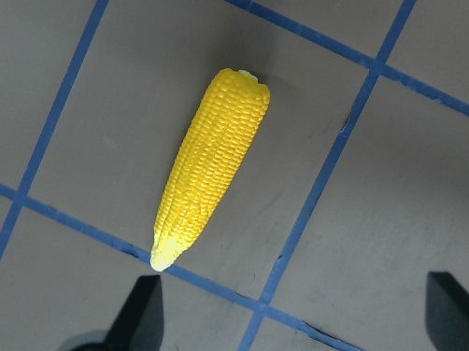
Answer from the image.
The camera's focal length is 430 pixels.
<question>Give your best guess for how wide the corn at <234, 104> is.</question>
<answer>48mm</answer>
